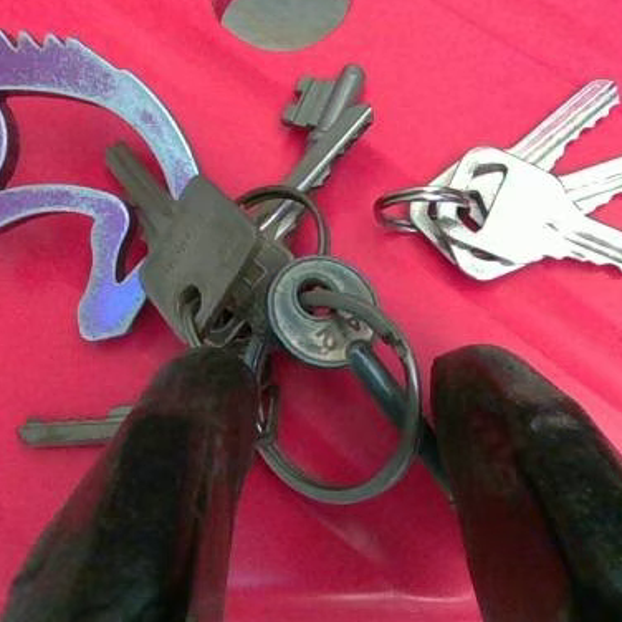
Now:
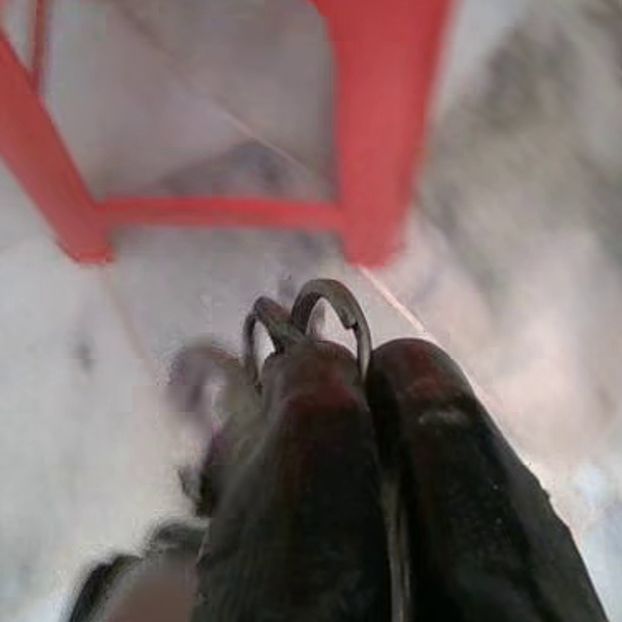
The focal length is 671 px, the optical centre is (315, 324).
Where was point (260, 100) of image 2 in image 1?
hidden
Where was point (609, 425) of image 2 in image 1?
out of view
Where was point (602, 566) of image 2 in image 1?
out of view
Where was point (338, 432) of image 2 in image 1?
on the gripper
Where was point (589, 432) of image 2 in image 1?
out of view
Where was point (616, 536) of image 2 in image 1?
out of view
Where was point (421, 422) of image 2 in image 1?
on the gripper
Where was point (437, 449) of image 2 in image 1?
on the gripper
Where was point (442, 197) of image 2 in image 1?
out of view
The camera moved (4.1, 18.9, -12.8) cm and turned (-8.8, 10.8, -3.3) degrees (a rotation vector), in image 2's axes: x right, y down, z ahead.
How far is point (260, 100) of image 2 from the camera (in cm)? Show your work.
Match in image 1: hidden, so can't triangulate
Estimated depth ≈ 67.5 cm
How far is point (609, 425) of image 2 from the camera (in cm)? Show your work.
Match in image 1: out of view, so can't triangulate
Estimated depth ≈ 64.5 cm
